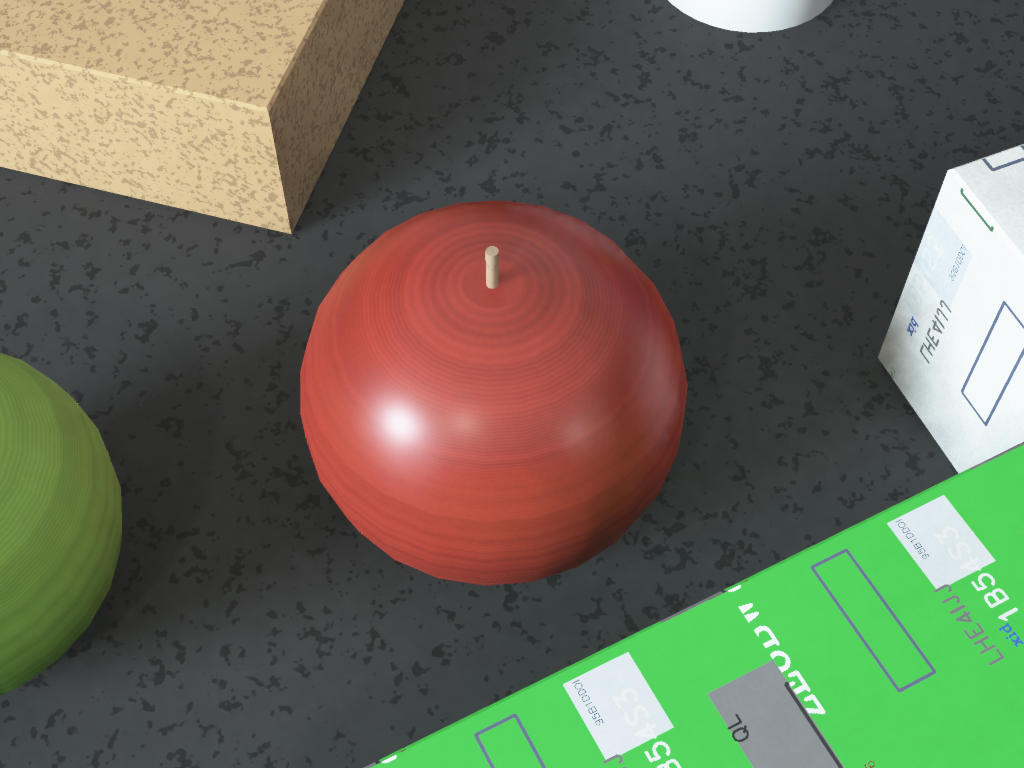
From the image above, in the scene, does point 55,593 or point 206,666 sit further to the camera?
point 206,666

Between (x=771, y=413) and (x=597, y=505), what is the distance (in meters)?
0.088

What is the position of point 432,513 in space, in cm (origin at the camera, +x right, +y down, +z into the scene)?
(-1.6, 2.6, 28.7)

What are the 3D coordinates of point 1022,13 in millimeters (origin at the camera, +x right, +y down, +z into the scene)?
(156, -113, 445)

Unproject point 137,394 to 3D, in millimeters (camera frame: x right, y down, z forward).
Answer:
(-94, 3, 366)

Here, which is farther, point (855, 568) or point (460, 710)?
point (460, 710)

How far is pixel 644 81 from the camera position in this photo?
16.84 inches

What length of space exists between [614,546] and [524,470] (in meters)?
0.068

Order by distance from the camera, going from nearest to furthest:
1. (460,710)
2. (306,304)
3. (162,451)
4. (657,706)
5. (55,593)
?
(657,706)
(55,593)
(460,710)
(162,451)
(306,304)

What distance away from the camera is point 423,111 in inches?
16.56

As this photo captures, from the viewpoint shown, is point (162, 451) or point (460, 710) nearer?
point (460, 710)

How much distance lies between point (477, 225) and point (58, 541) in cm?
10.4

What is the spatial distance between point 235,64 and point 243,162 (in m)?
0.025

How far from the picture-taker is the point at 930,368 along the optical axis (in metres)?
0.349

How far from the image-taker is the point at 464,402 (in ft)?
0.917

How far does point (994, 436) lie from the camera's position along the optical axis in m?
0.332

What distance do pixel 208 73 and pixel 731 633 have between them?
0.644ft

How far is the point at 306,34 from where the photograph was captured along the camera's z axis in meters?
0.370

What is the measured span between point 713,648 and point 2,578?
13.4cm

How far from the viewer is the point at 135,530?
0.344 meters

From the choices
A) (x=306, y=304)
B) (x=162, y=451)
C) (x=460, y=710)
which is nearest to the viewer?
(x=460, y=710)

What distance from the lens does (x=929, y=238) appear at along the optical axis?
330mm

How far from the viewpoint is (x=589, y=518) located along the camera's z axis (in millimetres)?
293
